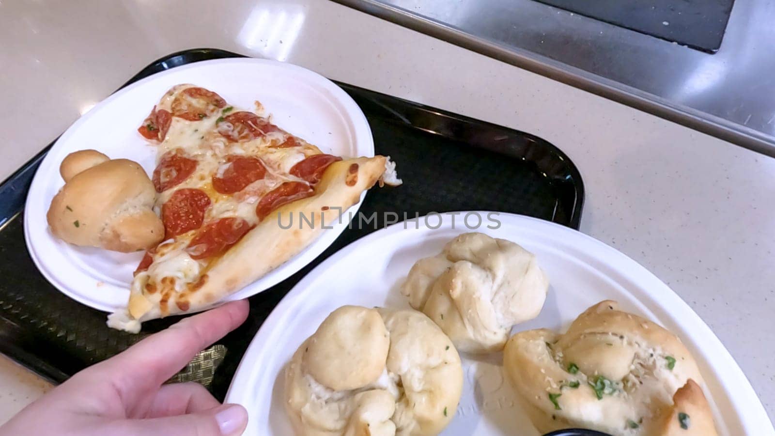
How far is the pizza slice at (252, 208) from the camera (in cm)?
39.0
